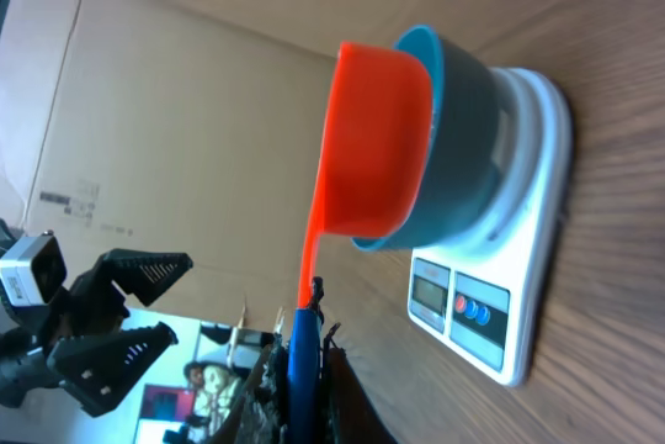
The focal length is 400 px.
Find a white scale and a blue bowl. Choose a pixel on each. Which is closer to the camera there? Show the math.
White scale: pixel (477, 273), depth ≈ 29.3 cm
Blue bowl: pixel (461, 178), depth ≈ 24.1 cm
Comparison: 24.1 < 29.3
Answer: blue bowl
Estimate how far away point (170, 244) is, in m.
1.07
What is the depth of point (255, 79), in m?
1.01
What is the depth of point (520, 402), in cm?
25.7
